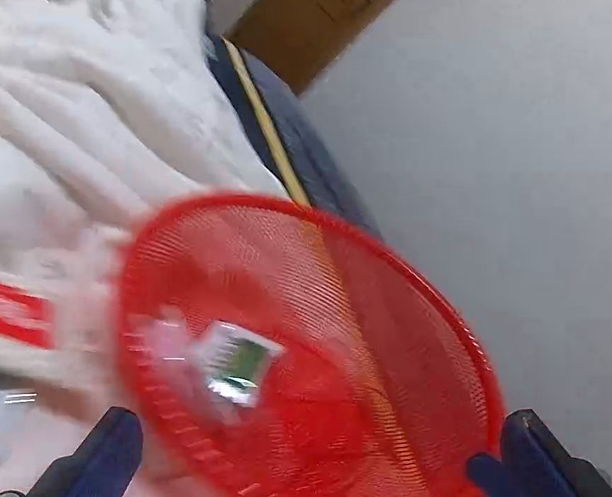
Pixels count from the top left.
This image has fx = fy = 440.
pixel 562,210 distance to camera: 1115 millimetres.
pixel 46,378 depth: 196 millimetres.
more remote of pixel 188,132 and pixel 33,72: Pixel 188,132.
closer: pixel 388,17 or pixel 351,192: Pixel 351,192.
pixel 562,210 → pixel 188,132 length: 1075 millimetres.
sensor-to-pixel 292,372 distance: 407 millimetres.
true distance pixel 351,192 to pixel 33,72: 900 millimetres.
straight-line distance pixel 388,17 to pixel 46,378: 1886 millimetres.
